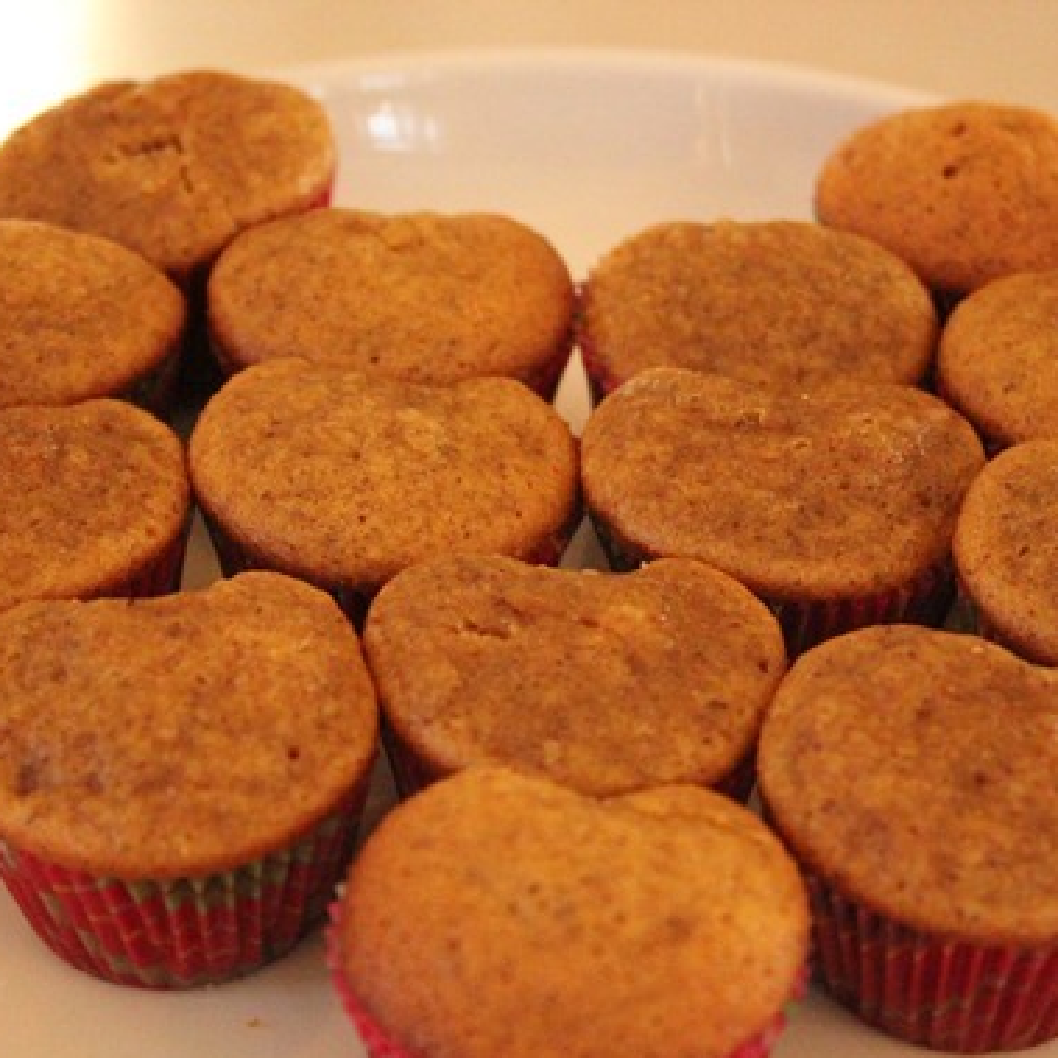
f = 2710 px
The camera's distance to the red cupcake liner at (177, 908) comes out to 411 millimeters.
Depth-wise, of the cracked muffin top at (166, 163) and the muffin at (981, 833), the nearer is the muffin.
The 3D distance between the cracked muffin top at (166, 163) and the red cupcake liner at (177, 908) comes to 191 millimeters.
